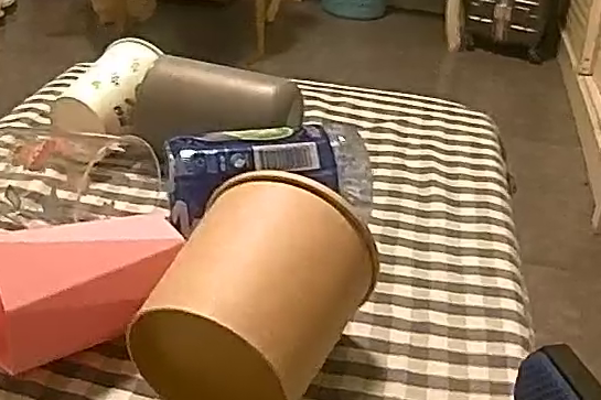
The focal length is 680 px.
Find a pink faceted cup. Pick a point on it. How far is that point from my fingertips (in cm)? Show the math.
Where the fingertips would meet: at (242, 334), depth ≈ 12.9 cm
Pink faceted cup: at (72, 284), depth ≈ 28.5 cm
Ahead = object depth - fingertip depth = 28.5 - 12.9 = 15.6 cm
Right of the fingertips ≈ -7.2 cm
Down from the fingertips ≈ 2.3 cm
Total distance = √(ahead² + right² + down²) = √(15.6² + (-7.2)² + 2.3²) = 17.3 cm
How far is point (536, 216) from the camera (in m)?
1.405
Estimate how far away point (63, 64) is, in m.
2.135
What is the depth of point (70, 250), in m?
0.296
